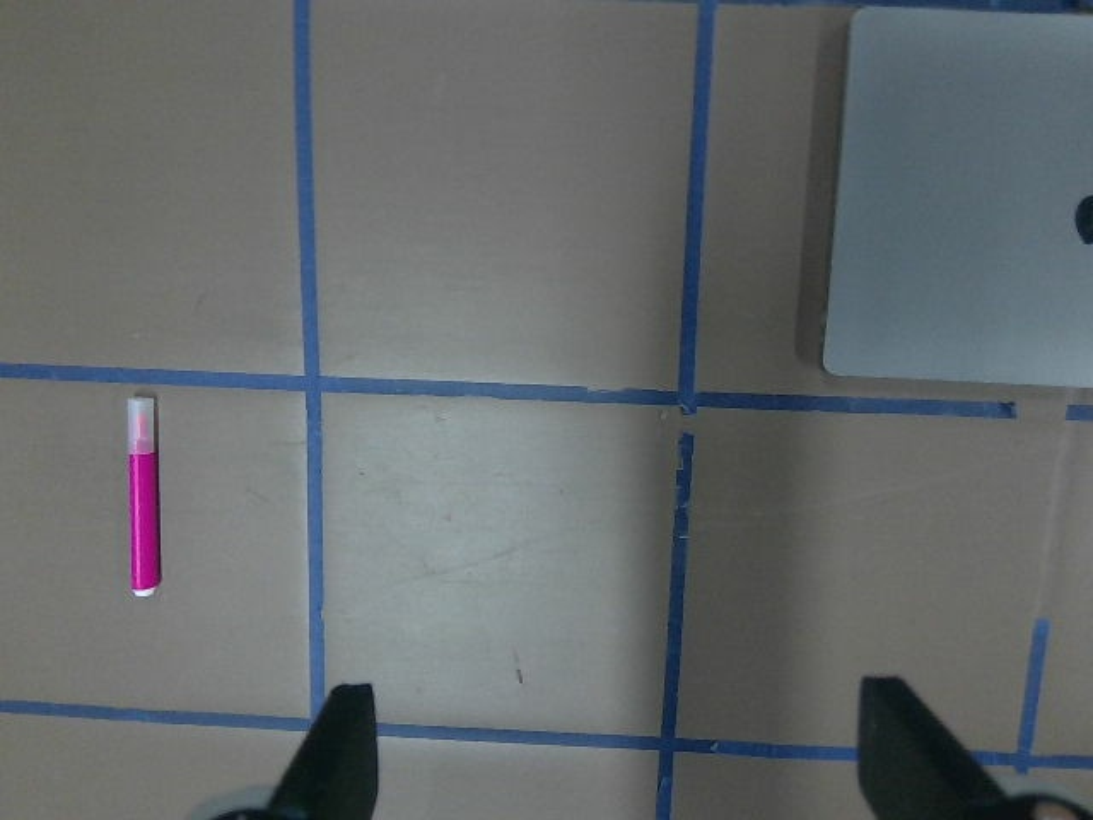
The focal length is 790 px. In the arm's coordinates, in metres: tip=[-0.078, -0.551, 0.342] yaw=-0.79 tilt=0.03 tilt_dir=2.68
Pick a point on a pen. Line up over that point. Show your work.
Pen: pixel (142, 409)
Spot straight below the gripper: (588, 435)
Gap right in the picture ≈ -0.287 m
Gap up in the picture ≈ 0.024 m
Picture right, in the arm's axes = (cos(yaw), sin(yaw)) = (cos(-0.79), sin(-0.79)) = (0.704, -0.710)
Picture up, in the arm's axes = (-sin(yaw), cos(yaw)) = (0.710, 0.704)
Move = gap right × picture right + gap up × picture up = -0.287 × (0.704, -0.710) + 0.024 × (0.710, 0.704) = (-0.185, 0.221) m
Target = tip + move = (-0.078, -0.551) + (-0.185, 0.221) = (-0.263, -0.330) m
Distance to move = √((-0.185)² + 0.221²) = 0.288 m
Lined up before moving (within 0.02 m)? 0.288 ≥ 0.02, so no
